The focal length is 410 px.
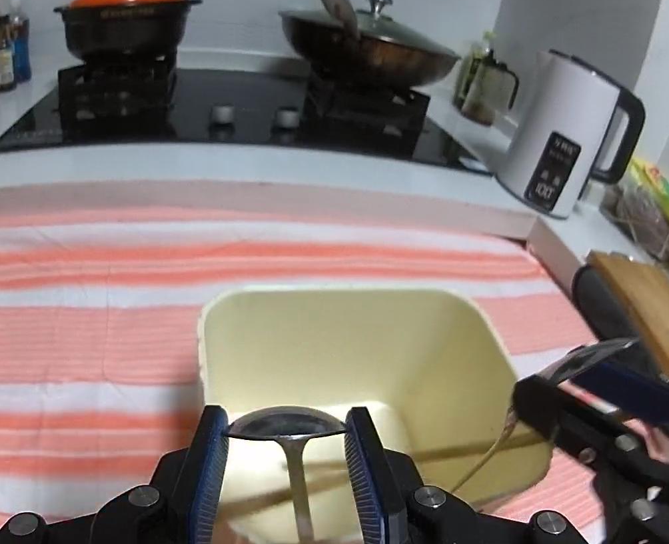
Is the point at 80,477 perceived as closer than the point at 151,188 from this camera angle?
Yes

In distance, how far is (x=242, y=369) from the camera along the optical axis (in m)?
0.229

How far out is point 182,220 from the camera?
1.336 ft

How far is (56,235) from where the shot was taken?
346 millimetres

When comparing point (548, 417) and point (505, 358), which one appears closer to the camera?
point (548, 417)

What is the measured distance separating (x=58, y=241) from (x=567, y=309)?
0.602 metres

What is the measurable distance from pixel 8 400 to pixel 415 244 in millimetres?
456

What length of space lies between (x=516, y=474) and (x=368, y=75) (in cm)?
59.2

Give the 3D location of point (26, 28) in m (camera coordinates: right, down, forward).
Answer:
(-0.639, -0.567, 0.595)

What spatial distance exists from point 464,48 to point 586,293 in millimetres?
785

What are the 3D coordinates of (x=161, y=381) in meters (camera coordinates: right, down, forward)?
(-0.129, 0.081, 0.281)

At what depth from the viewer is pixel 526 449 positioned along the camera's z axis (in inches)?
6.94

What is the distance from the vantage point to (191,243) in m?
0.396

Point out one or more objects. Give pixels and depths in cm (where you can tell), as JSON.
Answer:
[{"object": "orange-lidded pot", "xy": [127, 16], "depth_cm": 45.8}, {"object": "wok", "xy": [370, 46], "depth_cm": 53.6}, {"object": "metal spoon", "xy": [287, 429]}, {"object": "cream plastic bin", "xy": [348, 306], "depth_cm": 22.8}, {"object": "white kettle", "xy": [571, 139], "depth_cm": 50.4}, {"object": "orange-and-white striped cloth", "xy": [20, 340], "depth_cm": 26.6}]

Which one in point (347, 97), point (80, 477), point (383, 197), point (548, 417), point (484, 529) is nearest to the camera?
point (484, 529)

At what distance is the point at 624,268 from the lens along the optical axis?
48.1cm

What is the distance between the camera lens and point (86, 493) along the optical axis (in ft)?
0.654

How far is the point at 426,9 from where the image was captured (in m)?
0.863
